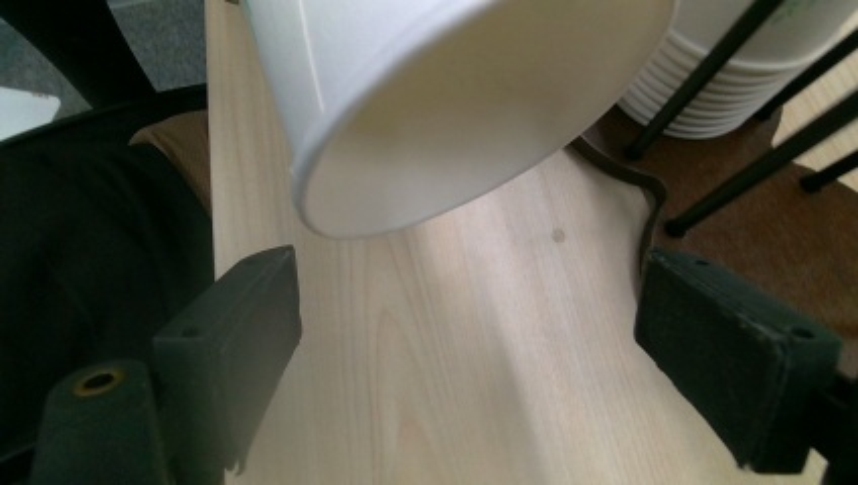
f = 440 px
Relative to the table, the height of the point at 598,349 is zero centimetres.
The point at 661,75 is four centimetres above the table.
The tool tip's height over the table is seven centimetres.
